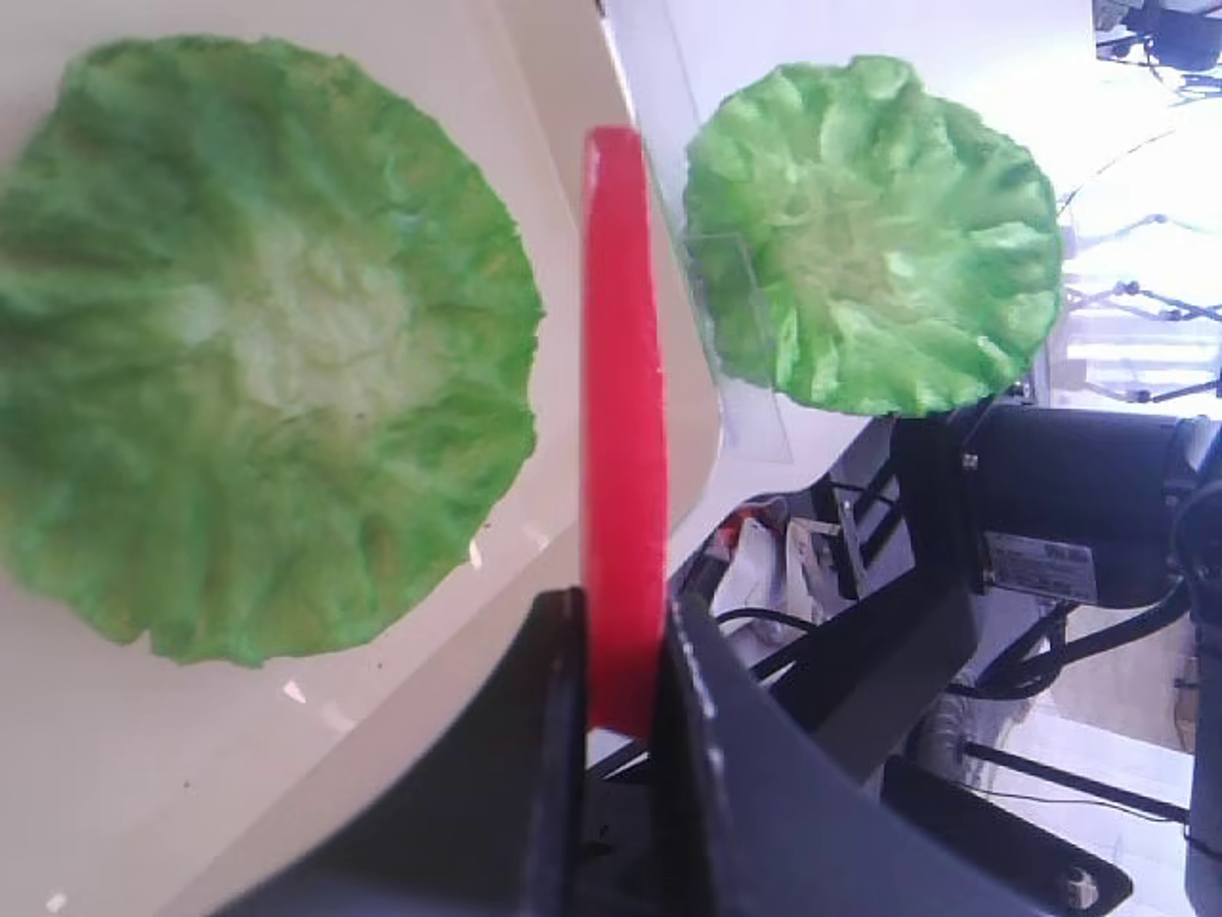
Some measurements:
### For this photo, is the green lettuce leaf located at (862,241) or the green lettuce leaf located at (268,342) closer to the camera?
The green lettuce leaf located at (268,342).

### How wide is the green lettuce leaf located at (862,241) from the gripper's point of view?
9.8 centimeters.

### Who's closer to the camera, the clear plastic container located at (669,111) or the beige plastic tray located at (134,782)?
The beige plastic tray.

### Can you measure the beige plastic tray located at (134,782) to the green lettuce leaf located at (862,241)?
23.1 centimeters.

